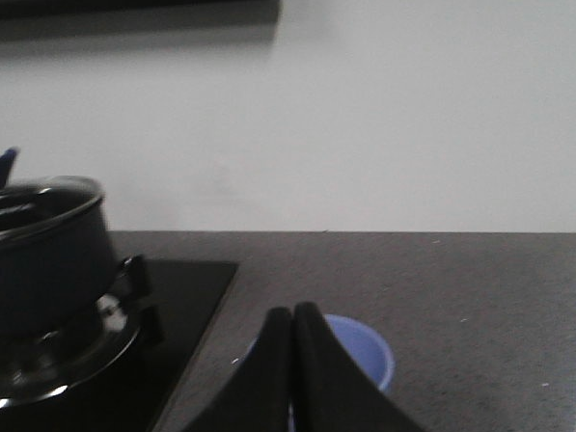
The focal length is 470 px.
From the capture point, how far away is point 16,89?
640mm

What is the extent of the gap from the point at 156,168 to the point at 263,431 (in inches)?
24.87

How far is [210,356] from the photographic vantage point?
44.1 centimetres

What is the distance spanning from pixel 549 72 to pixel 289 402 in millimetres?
589

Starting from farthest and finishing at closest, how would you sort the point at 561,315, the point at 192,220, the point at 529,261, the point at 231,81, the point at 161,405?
the point at 192,220, the point at 231,81, the point at 529,261, the point at 561,315, the point at 161,405

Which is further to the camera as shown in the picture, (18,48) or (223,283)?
(18,48)

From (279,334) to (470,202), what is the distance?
0.587 metres

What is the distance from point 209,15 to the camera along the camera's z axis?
57.0cm

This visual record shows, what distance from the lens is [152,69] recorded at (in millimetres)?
606

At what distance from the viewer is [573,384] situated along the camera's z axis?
0.376 meters

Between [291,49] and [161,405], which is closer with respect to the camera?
[161,405]

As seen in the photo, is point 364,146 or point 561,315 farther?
point 364,146

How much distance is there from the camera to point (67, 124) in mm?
652

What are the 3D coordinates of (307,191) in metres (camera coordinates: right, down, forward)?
(0.027, -0.034, 0.651)

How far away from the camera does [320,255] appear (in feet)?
1.962

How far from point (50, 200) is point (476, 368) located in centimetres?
39.1

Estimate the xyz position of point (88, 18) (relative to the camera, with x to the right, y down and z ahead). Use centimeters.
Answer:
(-24.6, -24.3, 59.0)

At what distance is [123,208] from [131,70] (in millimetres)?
201

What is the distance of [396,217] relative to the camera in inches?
25.66

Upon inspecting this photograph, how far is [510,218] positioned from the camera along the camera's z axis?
628 mm

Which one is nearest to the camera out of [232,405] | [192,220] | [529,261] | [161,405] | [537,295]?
[232,405]

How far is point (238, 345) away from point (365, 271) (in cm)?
18.1

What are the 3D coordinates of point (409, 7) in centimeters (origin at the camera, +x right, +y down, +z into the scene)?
(13.9, -23.9, 54.0)
